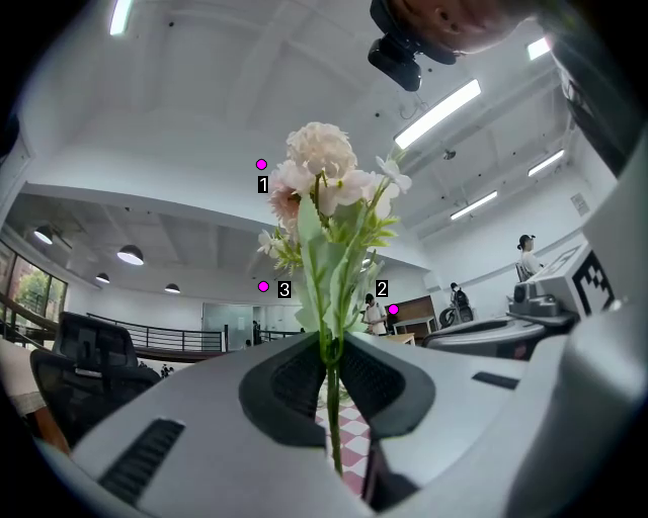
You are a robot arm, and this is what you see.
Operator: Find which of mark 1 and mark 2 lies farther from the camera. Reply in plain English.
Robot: That would be mark 2.
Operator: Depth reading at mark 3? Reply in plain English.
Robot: 7.18 m, roughly.
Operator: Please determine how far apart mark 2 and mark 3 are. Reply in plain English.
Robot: roughly 6.22 m
